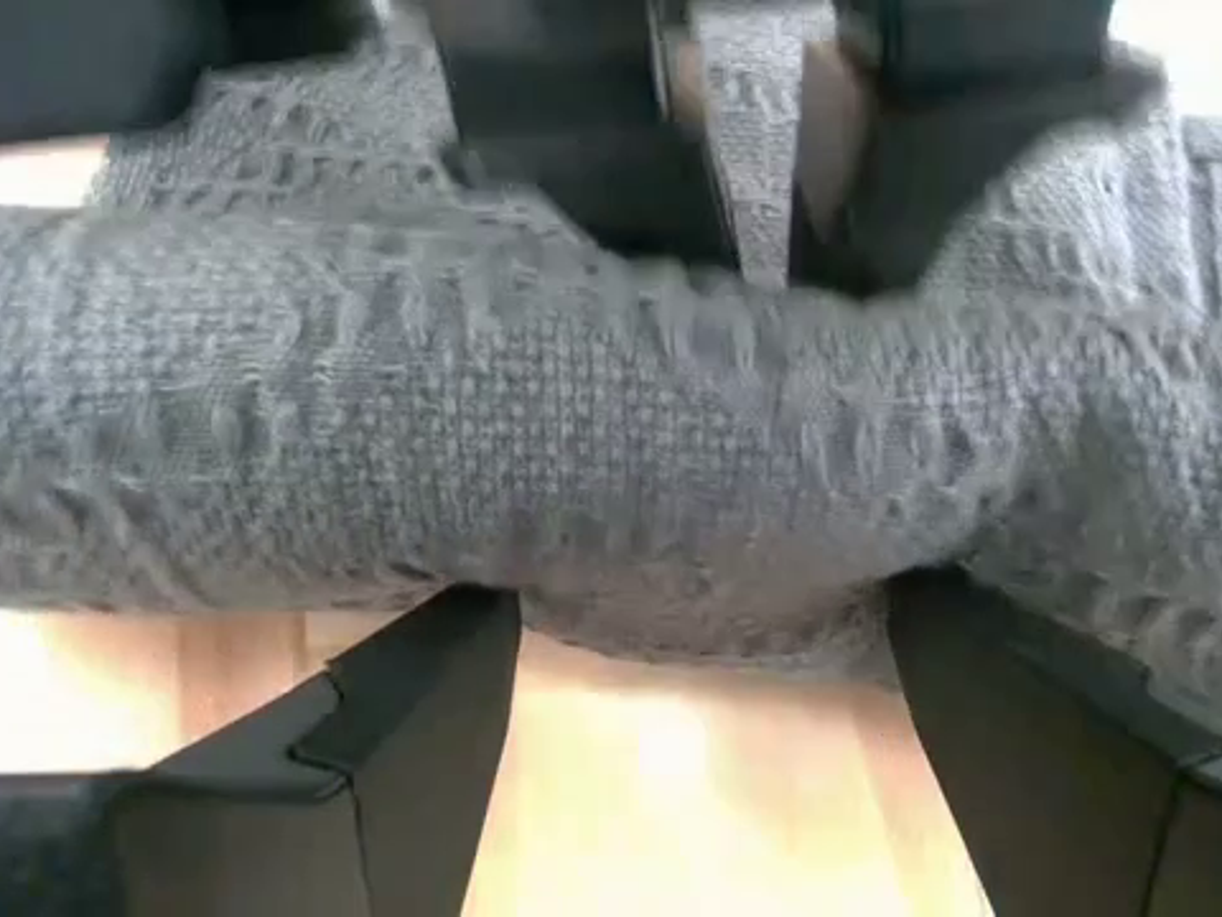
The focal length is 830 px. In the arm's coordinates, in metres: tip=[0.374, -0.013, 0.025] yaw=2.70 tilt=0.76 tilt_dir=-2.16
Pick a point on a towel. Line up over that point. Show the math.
Towel: at (591, 434)
Spot straight below the gripper: (722, 602)
Gap right in the picture ≈ -0.019 m
Gap up in the picture ≈ 0.011 m
Picture right, in the arm's axes = (cos(yaw), sin(yaw)) = (cos(2.70), sin(2.70)) = (-0.904, 0.427)
Picture up, in the arm's axes = (-sin(yaw), cos(yaw)) = (-0.427, -0.904)
Move = gap right × picture right + gap up × picture up = -0.019 × (-0.904, 0.427) + 0.011 × (-0.427, -0.904) = (0.012, -0.018) m
New position = tip + move = (0.374, -0.013) + (0.012, -0.018) = (0.386, -0.031) m
Length of the move = √(0.012² + (-0.018)²) = 0.022 m
Lined up to begin with (within 0.02 m)? 0.022 ≥ 0.02, so no
